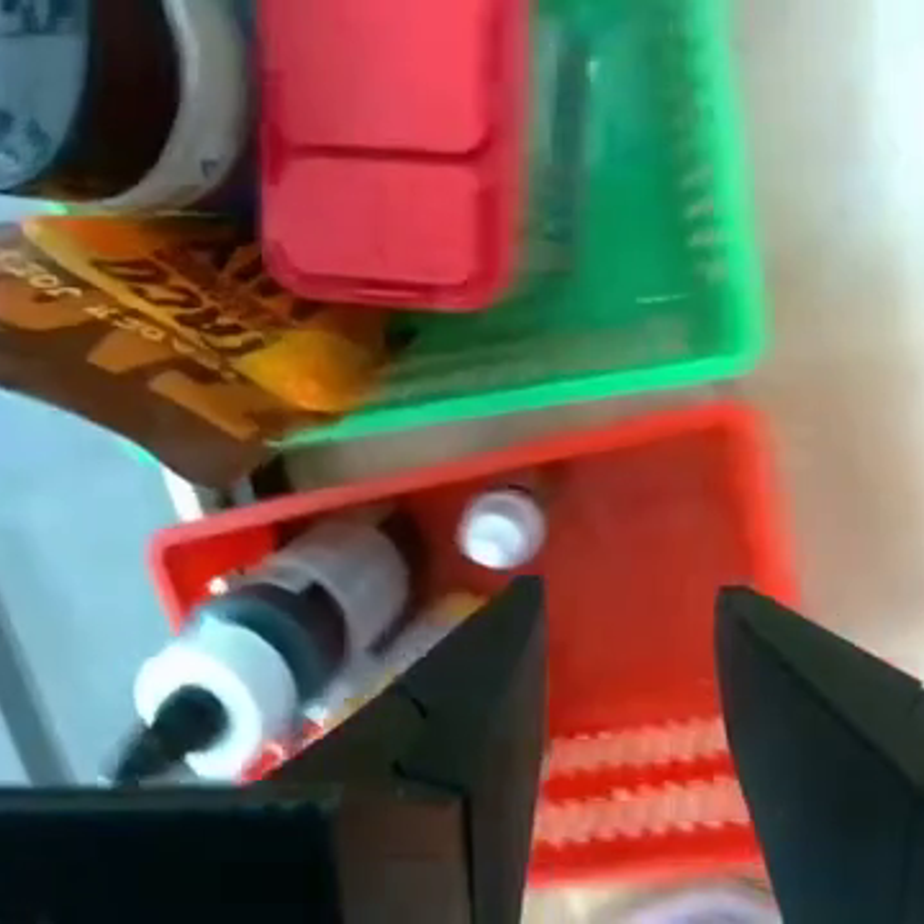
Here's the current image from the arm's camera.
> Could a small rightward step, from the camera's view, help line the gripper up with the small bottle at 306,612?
No
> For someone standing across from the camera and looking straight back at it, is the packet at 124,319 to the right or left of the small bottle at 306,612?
Right
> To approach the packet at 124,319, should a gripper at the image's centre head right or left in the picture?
Left
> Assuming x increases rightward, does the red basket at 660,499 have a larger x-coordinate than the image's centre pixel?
Yes
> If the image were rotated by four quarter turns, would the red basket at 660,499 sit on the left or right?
Right
